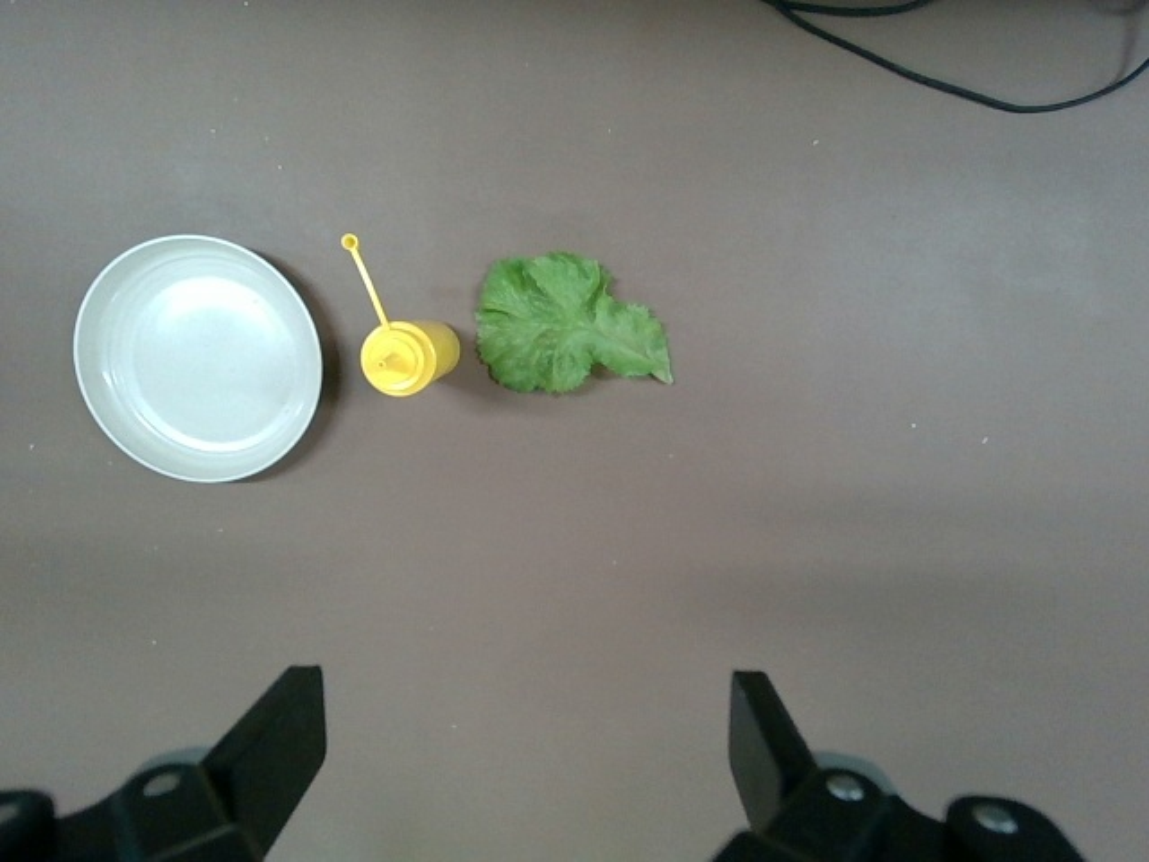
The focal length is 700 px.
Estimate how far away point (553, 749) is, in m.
0.637
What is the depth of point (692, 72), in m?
0.549
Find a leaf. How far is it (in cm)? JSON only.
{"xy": [548, 315], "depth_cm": 56.7}
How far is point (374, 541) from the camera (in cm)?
60.5
